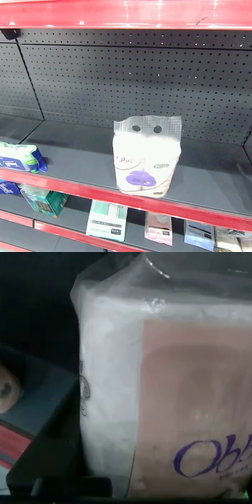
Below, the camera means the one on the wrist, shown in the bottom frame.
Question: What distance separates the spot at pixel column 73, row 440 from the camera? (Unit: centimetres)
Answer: Around 8.5 cm.

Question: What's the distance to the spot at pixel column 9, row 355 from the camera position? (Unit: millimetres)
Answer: Around 471 mm.

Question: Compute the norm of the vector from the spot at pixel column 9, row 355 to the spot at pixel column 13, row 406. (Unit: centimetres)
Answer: Around 12.1 cm.

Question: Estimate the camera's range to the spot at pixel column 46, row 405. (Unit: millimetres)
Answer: Around 405 mm.

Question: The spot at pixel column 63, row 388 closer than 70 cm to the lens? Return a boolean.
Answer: True

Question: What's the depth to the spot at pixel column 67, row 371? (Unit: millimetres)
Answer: Around 443 mm.

